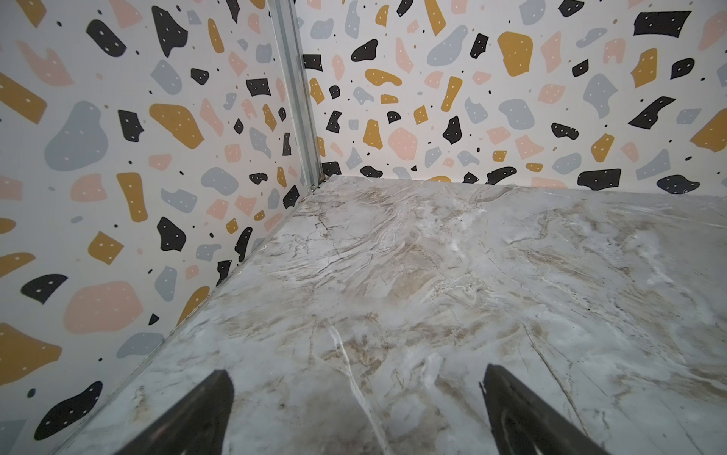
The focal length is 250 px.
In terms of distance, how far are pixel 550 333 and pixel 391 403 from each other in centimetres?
15.4

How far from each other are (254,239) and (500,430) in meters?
0.435

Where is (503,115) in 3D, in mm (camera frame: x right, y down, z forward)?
(237, -188, 421)

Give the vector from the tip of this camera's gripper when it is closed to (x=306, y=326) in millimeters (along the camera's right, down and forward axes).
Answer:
(-52, 33, 163)

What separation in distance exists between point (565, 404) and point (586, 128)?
0.402 m

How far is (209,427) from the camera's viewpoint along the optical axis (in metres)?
0.081

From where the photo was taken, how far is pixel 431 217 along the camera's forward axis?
0.393 m

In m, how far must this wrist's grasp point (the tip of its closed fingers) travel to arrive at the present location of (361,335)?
0.153

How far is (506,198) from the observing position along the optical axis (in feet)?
1.354

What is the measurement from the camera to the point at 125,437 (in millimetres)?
193

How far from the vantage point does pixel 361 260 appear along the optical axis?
1.078ft

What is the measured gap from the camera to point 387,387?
20.4 centimetres

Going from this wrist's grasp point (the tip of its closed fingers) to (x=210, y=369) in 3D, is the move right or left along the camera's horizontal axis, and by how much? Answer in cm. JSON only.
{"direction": "left", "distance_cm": 13.4}

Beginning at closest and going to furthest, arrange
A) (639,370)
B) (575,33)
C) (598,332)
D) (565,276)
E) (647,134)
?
(639,370)
(598,332)
(565,276)
(575,33)
(647,134)

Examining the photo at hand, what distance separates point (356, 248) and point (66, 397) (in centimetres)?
31.4

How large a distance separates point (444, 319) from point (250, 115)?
396 millimetres

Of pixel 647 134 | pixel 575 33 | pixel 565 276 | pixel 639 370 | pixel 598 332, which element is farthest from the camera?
pixel 647 134

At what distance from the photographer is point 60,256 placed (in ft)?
0.733

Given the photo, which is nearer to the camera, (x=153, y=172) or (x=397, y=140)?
(x=153, y=172)

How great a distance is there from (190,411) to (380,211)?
36.8 cm

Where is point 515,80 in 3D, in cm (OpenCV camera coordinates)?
(24.1, -22.5, 39.4)

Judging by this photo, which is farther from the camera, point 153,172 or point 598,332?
point 153,172

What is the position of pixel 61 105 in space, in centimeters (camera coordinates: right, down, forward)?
(-25.0, -10.4, 21.5)

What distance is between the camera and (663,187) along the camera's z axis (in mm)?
406

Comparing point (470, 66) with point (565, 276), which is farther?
point (470, 66)

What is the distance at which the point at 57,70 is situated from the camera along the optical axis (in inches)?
8.29

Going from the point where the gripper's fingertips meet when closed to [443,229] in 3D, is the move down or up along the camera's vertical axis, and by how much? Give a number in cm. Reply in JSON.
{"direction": "up", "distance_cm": 6.0}
